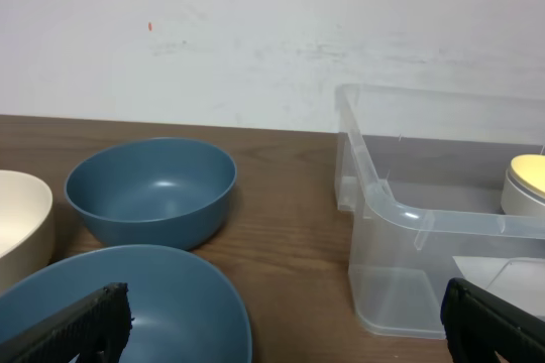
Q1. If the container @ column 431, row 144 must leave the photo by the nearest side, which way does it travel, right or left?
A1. right

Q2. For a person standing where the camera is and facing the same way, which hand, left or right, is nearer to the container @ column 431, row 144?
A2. right

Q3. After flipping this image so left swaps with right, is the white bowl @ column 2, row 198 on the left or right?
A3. right

